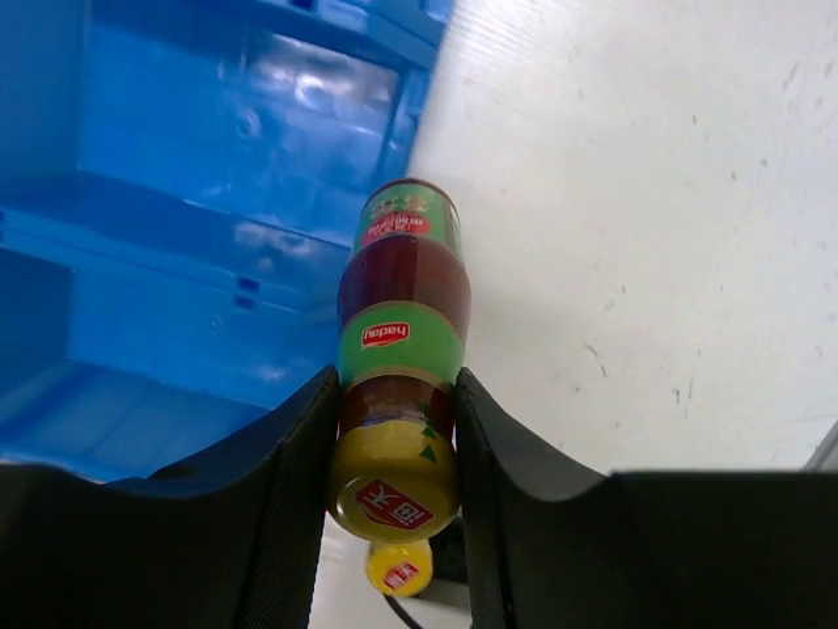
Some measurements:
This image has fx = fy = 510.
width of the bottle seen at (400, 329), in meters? The bottle seen at (400, 329): about 0.036 m.
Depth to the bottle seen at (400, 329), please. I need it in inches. About 6.0 in from the camera.
